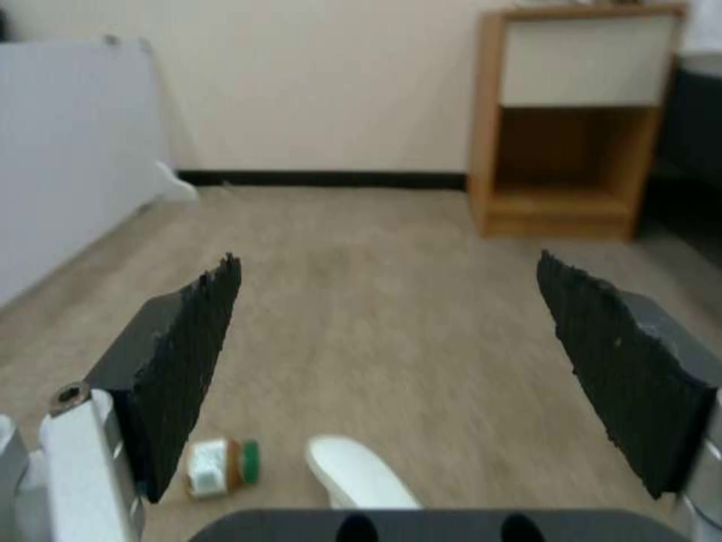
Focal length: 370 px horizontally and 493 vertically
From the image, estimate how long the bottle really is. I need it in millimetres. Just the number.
94
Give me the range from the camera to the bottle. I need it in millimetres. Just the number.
491
